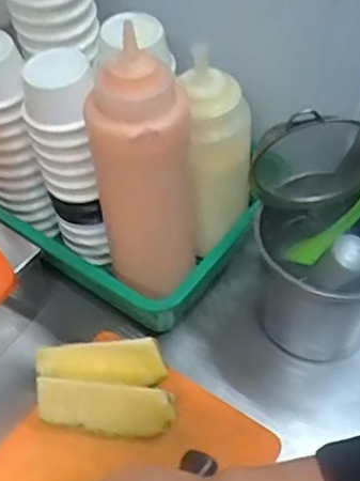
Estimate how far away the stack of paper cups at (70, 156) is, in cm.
56.9
